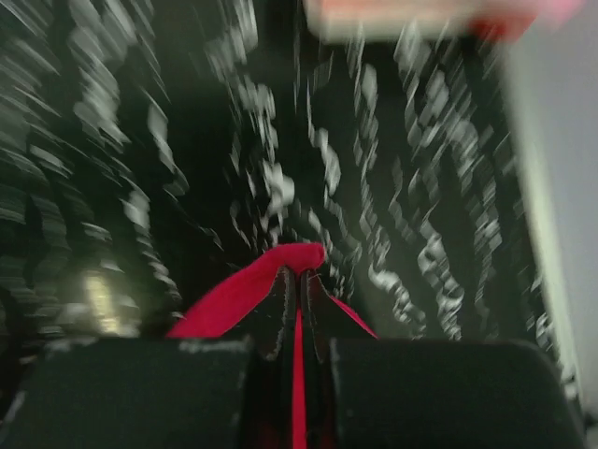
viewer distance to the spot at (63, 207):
0.307 meters
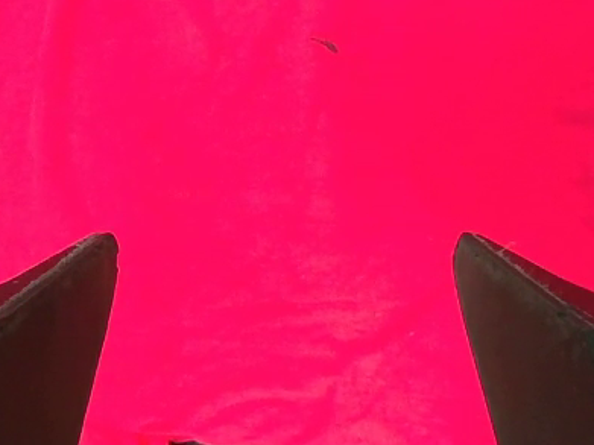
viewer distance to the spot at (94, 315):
0.136 meters
